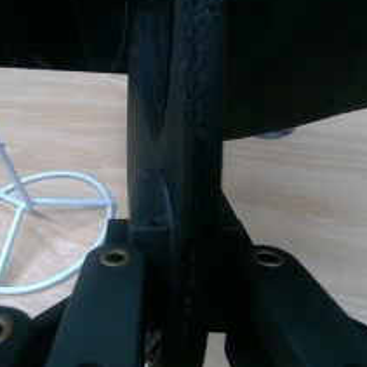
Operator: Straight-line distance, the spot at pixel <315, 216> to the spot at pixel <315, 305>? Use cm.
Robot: The distance is about 24.6 cm.
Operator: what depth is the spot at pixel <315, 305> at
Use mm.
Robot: 65 mm from the camera.
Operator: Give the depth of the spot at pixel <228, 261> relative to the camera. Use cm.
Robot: Close to 8.1 cm.
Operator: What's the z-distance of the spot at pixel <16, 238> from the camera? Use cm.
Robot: The spot at pixel <16, 238> sits about 30.6 cm away.
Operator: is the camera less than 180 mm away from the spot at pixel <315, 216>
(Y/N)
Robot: N
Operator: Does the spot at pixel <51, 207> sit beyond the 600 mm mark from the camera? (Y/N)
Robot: N
